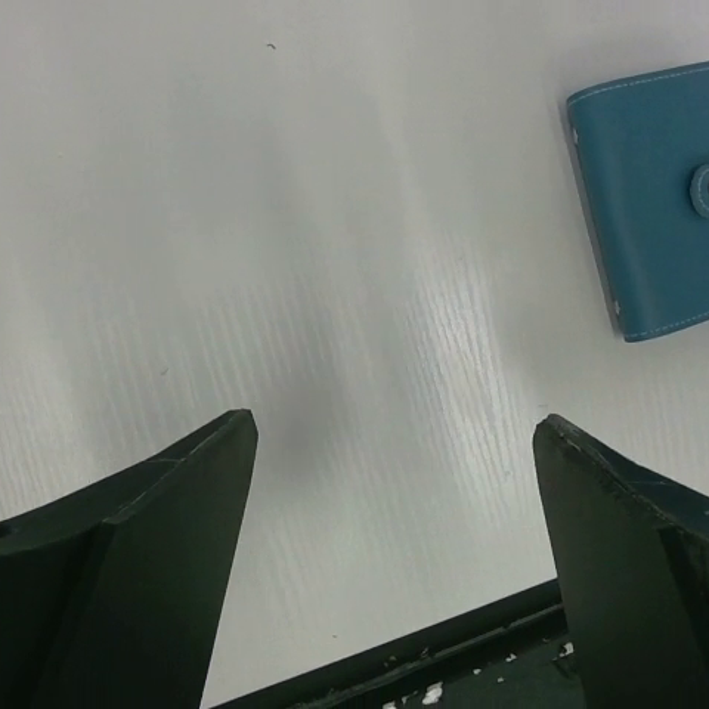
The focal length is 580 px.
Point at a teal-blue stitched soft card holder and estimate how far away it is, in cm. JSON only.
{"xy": [669, 170], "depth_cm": 23.4}
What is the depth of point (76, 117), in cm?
19.6
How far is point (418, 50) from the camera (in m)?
0.226
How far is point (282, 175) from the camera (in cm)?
21.4
